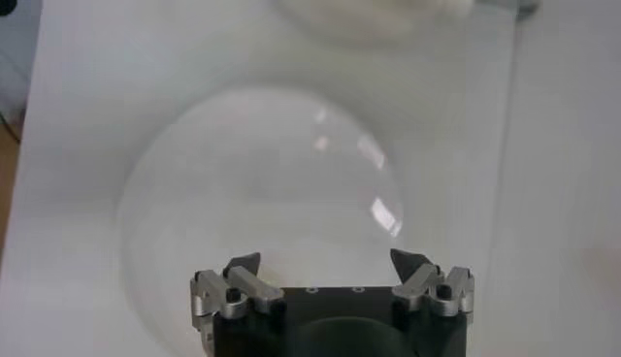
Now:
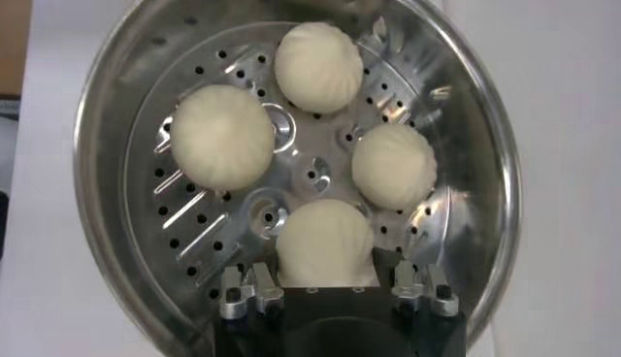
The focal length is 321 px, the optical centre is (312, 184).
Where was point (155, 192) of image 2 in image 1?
out of view
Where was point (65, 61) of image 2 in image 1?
out of view
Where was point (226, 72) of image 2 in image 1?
out of view
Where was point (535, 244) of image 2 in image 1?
[575, 43]
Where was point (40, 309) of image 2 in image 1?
out of view
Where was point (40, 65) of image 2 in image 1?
out of view
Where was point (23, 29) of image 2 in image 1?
out of view
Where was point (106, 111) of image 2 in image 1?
out of view
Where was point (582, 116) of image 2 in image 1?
out of view
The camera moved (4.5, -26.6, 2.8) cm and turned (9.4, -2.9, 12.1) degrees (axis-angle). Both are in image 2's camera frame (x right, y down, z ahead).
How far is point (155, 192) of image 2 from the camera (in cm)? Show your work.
In image 1: out of view, so can't triangulate
Depth ~ 22.8 cm
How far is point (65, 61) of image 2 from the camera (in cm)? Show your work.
In image 1: out of view, so can't triangulate
Depth ~ 36.9 cm
